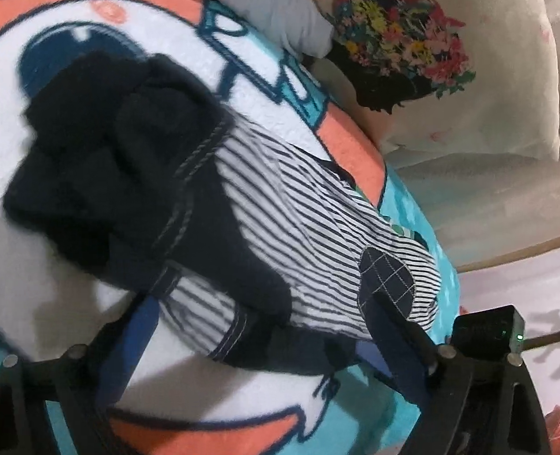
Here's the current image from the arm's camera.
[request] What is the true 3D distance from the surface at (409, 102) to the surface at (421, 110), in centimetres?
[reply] approx. 1.7 cm
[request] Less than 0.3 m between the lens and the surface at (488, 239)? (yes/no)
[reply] no
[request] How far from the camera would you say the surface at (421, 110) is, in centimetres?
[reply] approx. 24.2 cm
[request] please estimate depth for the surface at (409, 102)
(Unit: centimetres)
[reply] approx. 23.9 cm
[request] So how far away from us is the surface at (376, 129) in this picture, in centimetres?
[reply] approx. 31.0 cm
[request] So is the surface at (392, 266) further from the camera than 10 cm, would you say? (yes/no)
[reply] yes
